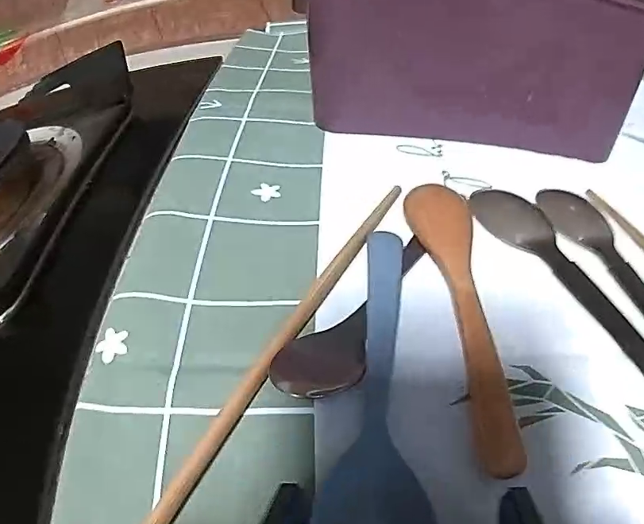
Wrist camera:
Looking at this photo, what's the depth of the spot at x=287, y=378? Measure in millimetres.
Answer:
157 millimetres
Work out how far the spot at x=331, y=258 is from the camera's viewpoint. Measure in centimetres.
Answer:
20.0 centimetres
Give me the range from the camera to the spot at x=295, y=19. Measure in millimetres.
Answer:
433 millimetres
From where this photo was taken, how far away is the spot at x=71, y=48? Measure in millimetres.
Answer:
438 millimetres
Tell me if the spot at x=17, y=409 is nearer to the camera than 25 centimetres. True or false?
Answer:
true
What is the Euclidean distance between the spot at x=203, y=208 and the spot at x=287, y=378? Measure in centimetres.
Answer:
10.3 centimetres
